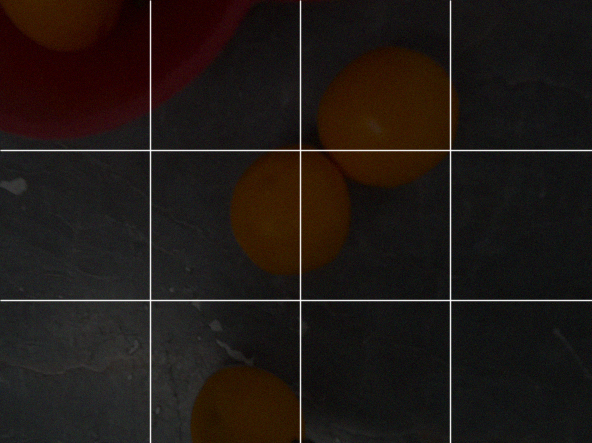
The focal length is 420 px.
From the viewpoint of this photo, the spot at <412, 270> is thirteen centimetres away.
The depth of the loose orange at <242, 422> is eleven centimetres.
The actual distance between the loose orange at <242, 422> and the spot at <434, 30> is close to eleven centimetres.
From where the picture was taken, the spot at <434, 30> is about thirteen centimetres away.
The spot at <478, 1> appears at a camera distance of thirteen centimetres.
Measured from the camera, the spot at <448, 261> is thirteen centimetres away.
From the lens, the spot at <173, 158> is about fourteen centimetres away.
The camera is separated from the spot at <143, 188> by fourteen centimetres.
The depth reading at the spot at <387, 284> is thirteen centimetres.
